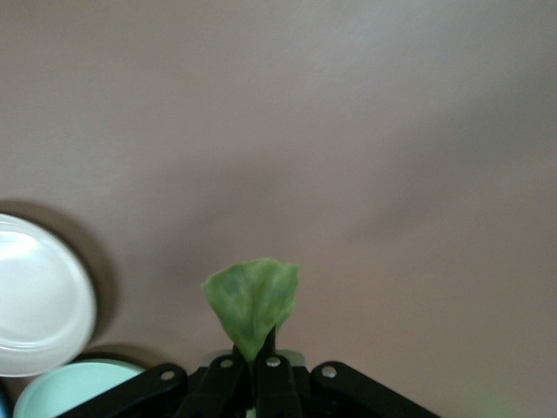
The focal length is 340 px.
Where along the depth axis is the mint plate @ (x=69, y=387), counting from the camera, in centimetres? 39.3cm
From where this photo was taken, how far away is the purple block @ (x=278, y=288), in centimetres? not in view
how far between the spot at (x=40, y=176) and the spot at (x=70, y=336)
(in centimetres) 18.5cm
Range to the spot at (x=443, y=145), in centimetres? 33.0cm
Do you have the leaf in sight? yes
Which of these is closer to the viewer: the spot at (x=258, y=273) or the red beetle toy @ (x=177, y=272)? red beetle toy not visible
